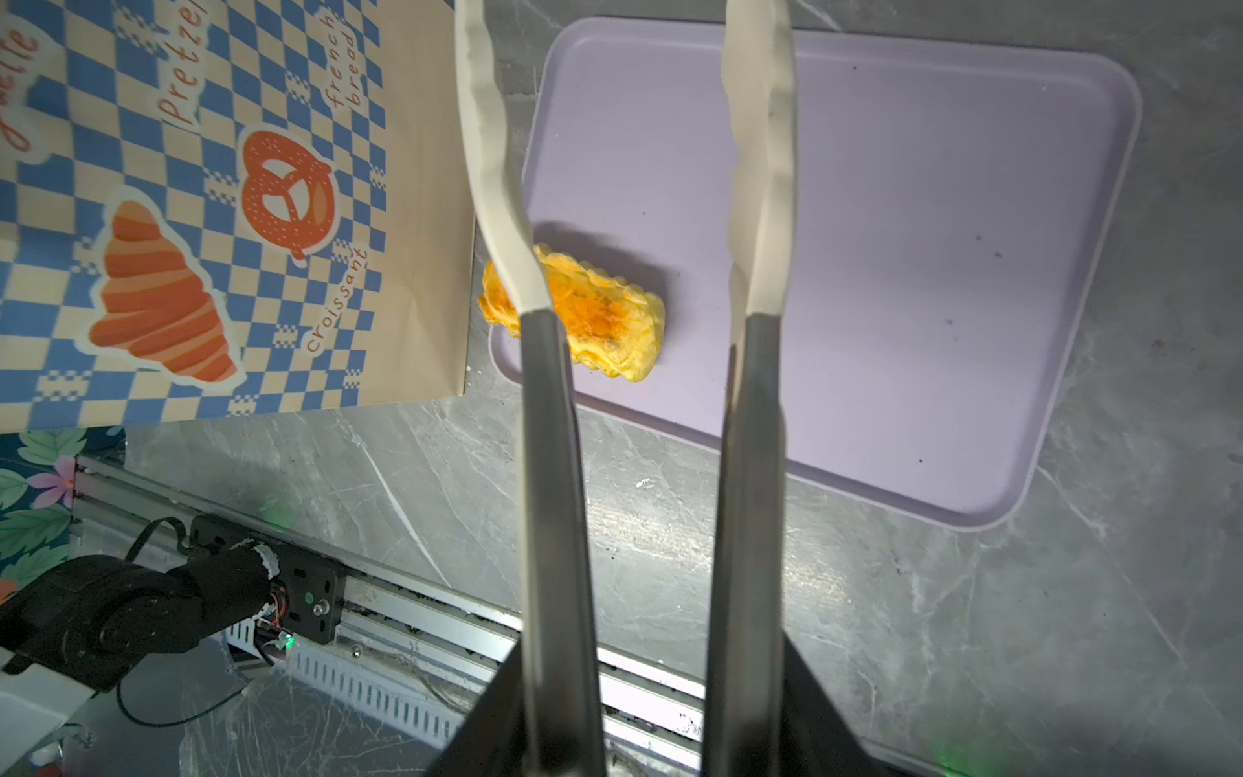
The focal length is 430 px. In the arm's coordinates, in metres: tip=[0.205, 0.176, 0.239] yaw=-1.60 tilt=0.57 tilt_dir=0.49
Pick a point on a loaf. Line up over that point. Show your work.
Loaf: pixel (606, 316)
Where the gripper would land: (742, 458)
Error right in the picture ≈ -0.083 m
Error up in the picture ≈ 0.093 m
Picture right, in the arm's axes = (cos(yaw), sin(yaw)) = (cos(-1.60), sin(-1.60)) = (-0.029, -1.000)
Picture up, in the arm's axes = (-sin(yaw), cos(yaw)) = (1.000, -0.029)
Move = error right × picture right + error up × picture up = -0.083 × (-0.029, -1.000) + 0.093 × (1.000, -0.029) = (0.095, 0.080) m
New position = tip + move = (0.205, 0.176) + (0.095, 0.080) = (0.300, 0.256) m
Length of the move = √(0.095² + 0.080²) = 0.124 m
Already lined up (within 0.02 m)? 0.124 ≥ 0.02, so no
